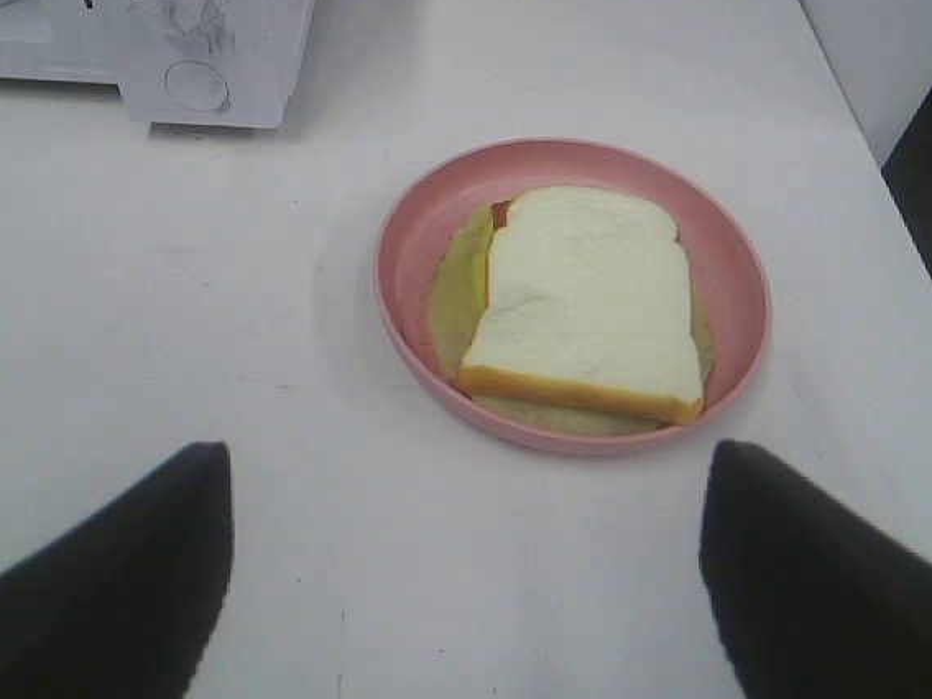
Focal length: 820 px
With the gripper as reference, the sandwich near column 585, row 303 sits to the right.
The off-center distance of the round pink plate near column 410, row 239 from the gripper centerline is 2.8 cm left.
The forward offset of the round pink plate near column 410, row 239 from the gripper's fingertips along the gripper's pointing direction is 34.1 cm.
